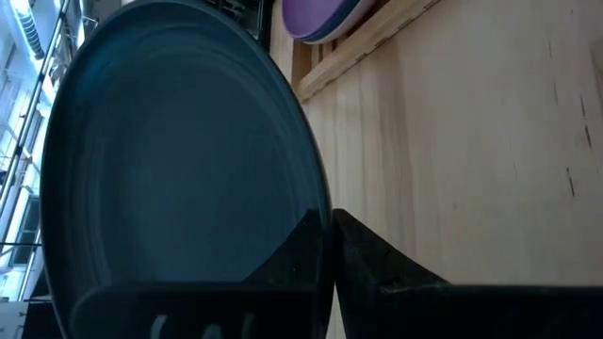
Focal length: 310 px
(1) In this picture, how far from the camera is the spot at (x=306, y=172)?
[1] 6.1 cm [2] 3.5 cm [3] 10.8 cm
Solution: 3
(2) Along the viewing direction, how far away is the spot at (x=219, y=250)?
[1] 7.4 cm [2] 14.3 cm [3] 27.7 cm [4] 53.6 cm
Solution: 2
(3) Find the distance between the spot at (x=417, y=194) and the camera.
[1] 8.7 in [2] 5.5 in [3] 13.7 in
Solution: 1
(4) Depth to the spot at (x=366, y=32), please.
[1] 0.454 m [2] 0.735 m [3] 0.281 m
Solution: 3
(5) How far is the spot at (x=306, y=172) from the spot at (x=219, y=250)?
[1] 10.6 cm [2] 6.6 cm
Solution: 2
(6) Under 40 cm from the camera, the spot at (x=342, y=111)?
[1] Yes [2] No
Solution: 1
